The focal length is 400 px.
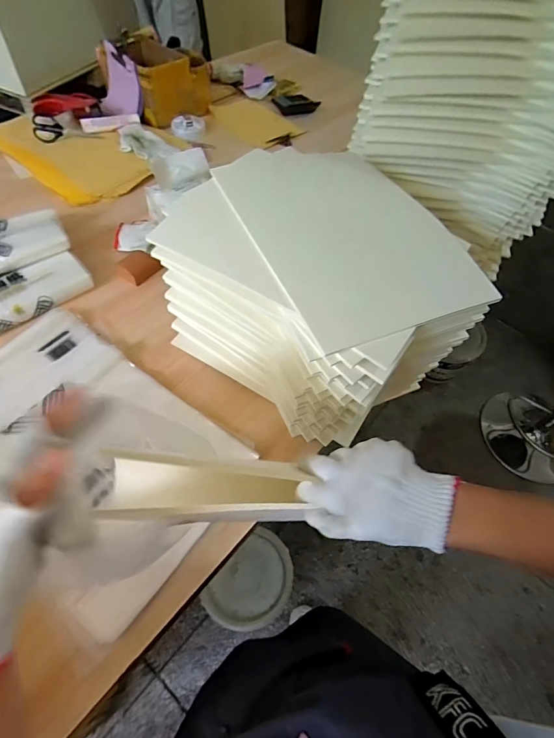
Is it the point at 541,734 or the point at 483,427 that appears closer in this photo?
the point at 541,734

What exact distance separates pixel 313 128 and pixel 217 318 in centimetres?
82.7

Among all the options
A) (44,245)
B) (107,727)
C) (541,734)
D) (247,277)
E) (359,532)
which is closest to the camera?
(541,734)

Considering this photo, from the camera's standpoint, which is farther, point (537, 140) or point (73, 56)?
point (73, 56)

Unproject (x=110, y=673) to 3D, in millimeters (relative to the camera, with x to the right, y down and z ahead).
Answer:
(-193, 353, 459)

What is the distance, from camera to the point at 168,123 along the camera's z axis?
42.44 inches

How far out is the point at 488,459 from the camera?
1465 mm

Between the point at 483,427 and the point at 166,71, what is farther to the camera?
the point at 483,427

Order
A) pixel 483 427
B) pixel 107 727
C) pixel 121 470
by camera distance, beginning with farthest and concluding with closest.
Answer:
pixel 483 427 > pixel 107 727 > pixel 121 470

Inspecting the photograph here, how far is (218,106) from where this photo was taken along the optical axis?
1.173m

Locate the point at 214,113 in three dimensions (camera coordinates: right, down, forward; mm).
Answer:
(-182, -750, 1161)

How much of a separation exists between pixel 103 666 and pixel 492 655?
1.155 m

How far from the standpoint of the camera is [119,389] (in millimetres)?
643

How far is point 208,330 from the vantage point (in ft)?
2.127

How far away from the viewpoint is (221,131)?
44.20 inches

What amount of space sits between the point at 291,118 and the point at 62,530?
1240mm

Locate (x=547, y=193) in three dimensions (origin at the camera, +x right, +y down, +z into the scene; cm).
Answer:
(44.8, -29.1, 65.5)

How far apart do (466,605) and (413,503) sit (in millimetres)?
1186

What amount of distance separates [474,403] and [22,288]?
155.3 cm

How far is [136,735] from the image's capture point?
0.994m

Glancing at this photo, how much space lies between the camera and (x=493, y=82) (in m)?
0.620

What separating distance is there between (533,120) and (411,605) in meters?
1.259

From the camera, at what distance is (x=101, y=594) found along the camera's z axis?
488mm
